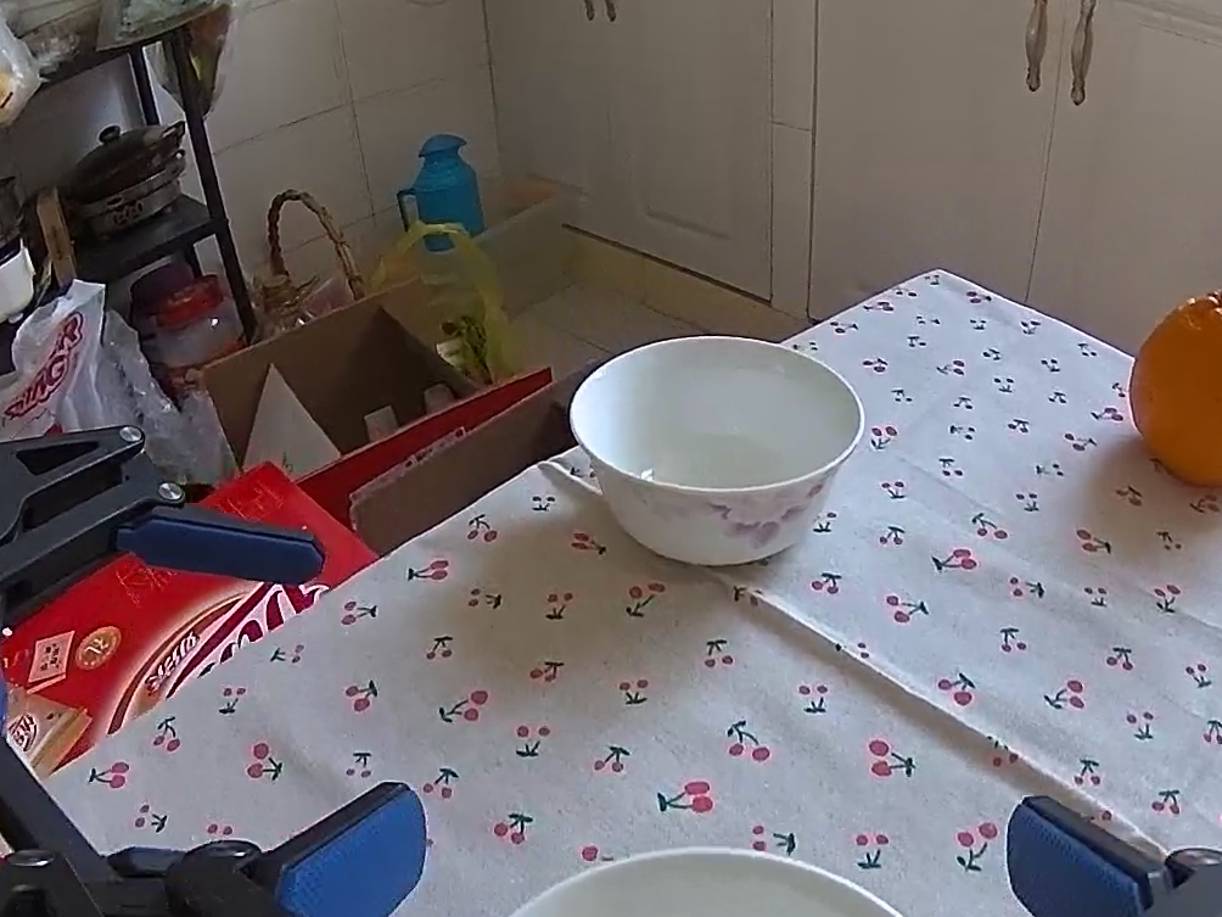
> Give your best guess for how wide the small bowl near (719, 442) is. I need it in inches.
Roughly 4.1 in
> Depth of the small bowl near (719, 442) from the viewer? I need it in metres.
Roughly 0.389 m
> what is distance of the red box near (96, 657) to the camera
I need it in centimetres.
Roughly 51.2 cm
